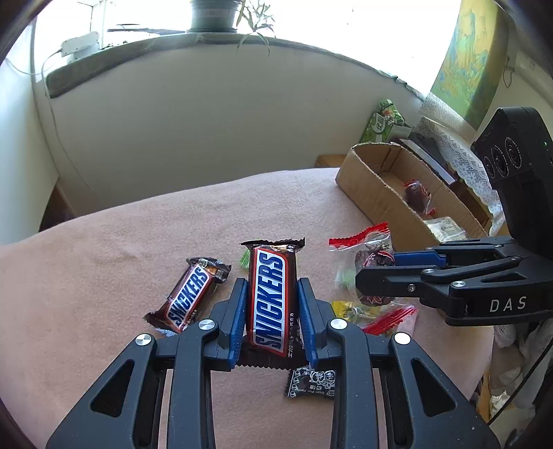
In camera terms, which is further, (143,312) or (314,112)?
(314,112)

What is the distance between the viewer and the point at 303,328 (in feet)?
0.299

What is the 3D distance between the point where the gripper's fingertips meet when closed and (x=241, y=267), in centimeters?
6.9

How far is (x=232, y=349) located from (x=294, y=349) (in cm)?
4.0

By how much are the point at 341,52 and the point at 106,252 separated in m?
0.794

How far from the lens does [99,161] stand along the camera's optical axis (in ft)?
1.439

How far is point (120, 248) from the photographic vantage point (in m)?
0.177

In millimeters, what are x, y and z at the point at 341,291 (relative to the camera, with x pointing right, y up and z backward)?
(67, -61, -194)

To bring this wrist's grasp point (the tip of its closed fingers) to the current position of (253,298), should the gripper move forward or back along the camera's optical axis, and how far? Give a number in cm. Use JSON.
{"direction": "back", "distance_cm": 2.6}

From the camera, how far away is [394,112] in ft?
2.217

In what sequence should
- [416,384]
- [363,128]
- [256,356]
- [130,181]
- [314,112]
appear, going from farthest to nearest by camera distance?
[363,128] > [314,112] > [130,181] > [256,356] > [416,384]

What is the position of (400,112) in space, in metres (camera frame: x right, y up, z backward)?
(0.630, 0.577, -0.787)

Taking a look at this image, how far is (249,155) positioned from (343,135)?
1.379 ft

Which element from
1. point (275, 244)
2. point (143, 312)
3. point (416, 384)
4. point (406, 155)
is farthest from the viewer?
point (406, 155)

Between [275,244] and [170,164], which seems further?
[170,164]

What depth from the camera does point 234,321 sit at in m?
0.083

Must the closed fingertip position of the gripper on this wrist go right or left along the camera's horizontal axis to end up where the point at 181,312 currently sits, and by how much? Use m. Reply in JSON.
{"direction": "left", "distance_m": 0.069}

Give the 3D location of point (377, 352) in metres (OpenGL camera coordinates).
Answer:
(0.040, -0.047, -0.063)

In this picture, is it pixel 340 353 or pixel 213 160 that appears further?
pixel 213 160

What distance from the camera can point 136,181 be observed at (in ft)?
1.839

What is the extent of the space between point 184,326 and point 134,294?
0.197 ft

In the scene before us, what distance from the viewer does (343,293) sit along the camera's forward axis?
193 millimetres

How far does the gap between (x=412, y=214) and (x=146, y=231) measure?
0.282m

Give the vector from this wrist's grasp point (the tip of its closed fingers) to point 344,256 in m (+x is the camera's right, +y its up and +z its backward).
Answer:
(0.053, 0.015, -0.018)

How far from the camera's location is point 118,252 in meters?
0.174

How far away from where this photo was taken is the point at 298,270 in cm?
20.2
